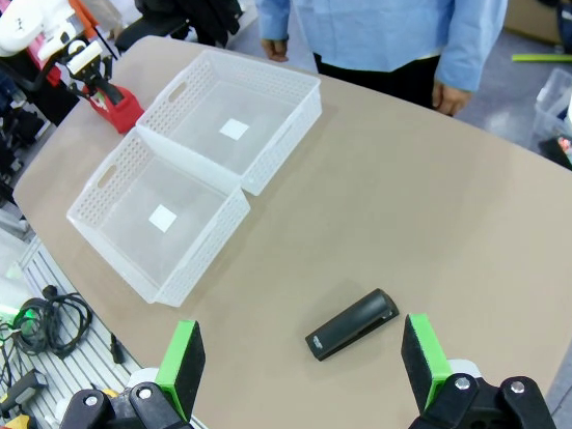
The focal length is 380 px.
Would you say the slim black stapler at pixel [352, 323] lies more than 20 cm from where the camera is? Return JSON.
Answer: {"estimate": true}
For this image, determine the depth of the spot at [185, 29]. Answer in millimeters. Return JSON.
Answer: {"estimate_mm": 2349}
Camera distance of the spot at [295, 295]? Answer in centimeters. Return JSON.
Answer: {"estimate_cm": 50.9}
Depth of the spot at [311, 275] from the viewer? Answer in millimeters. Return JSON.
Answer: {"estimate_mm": 516}
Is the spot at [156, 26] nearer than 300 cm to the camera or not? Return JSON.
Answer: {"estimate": true}
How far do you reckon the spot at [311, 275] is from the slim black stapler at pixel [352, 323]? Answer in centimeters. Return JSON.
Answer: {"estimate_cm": 11.2}
